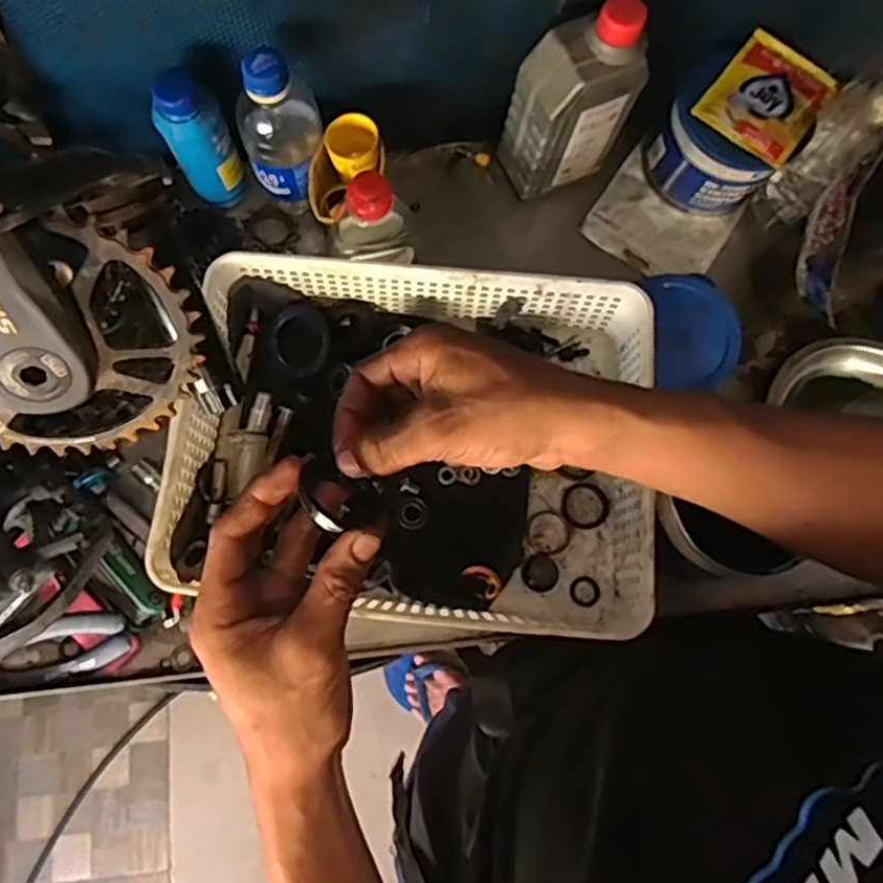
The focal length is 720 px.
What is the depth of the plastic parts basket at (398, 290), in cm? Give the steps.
Endpoints: (154, 507), (655, 507)
Actual span ≈ 37.1 cm
Apparent span = 655 - 154 = 501 px
Depth = focal length × actual span / apparent span = 720 × 37.1 / 501 = 53.3 cm
